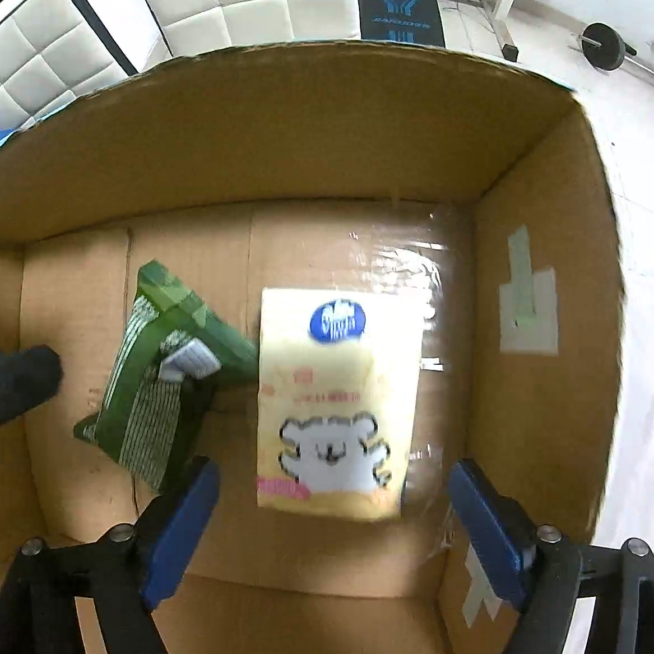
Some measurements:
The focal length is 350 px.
breadth of the yellow tissue pack ... 4.9 cm
est. distance the yellow tissue pack at <337, 356> to the green packet at <179, 351> ... 6.6 cm
